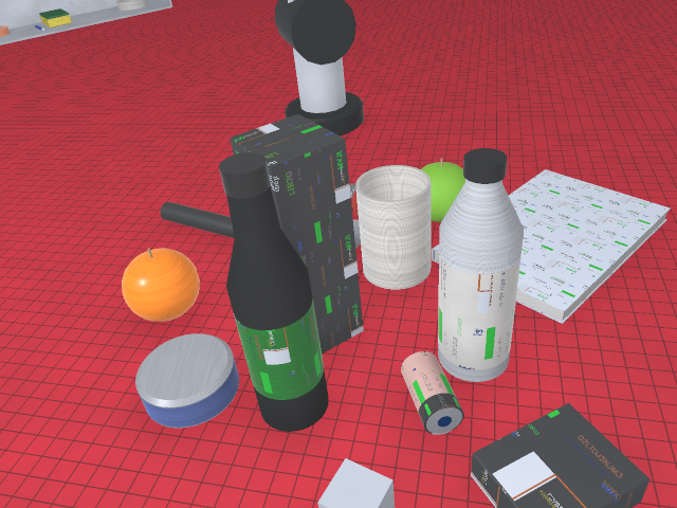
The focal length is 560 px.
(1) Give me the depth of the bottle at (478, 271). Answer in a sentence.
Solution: Looking through the camera, the bottle at (478, 271) is about 41.8 cm away.
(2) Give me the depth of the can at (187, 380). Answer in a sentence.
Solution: Looking through the camera, the can at (187, 380) is about 47.5 cm away.
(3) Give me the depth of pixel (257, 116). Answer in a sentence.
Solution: Looking through the camera, pixel (257, 116) is about 103.4 cm away.
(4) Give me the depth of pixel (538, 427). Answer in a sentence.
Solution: Looking through the camera, pixel (538, 427) is about 41.2 cm away.
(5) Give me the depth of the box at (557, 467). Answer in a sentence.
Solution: Looking through the camera, the box at (557, 467) is about 38.5 cm away.
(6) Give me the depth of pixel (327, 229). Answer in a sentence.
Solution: Looking through the camera, pixel (327, 229) is about 46.5 cm away.
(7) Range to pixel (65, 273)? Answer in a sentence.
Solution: The image puts pixel (65, 273) at a depth of 68.3 cm.
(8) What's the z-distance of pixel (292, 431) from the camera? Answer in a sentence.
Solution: Pixel (292, 431) has a depth from the camera of 46.5 cm.
